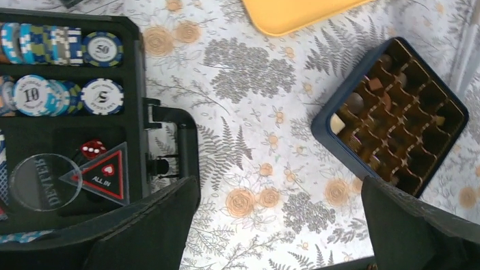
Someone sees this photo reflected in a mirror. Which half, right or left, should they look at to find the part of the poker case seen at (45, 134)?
right

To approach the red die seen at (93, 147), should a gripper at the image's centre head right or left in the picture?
left

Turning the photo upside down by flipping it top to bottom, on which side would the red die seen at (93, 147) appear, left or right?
left

